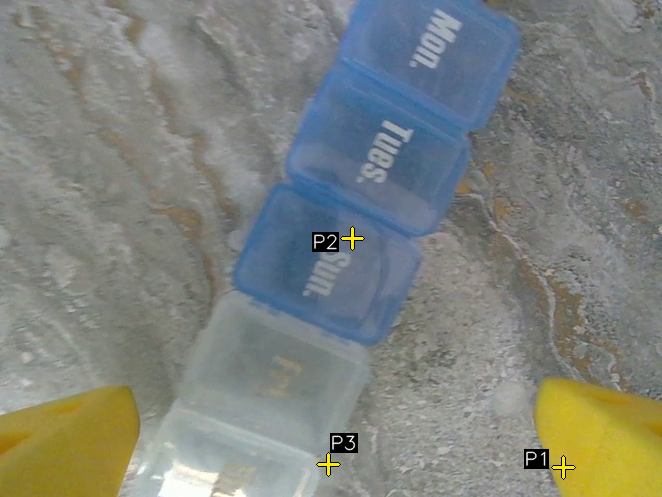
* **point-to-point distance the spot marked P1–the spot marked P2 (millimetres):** 67
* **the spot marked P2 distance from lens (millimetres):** 94
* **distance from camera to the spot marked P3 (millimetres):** 121
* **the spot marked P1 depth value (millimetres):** 85
